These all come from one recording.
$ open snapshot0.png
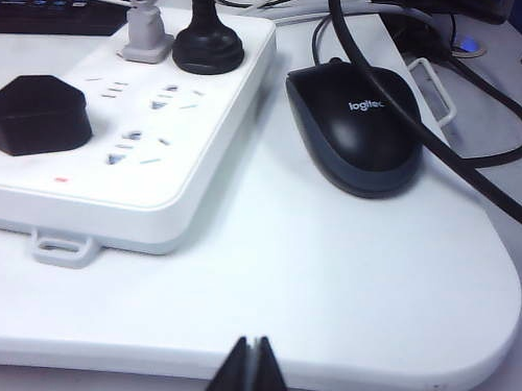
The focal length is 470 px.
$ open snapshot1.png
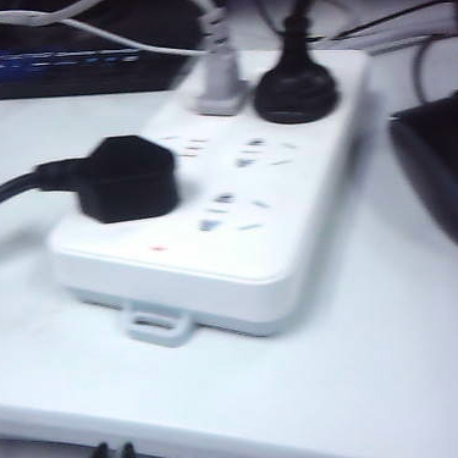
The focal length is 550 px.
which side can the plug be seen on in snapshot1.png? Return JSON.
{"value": "left"}
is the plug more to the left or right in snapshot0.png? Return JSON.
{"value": "left"}
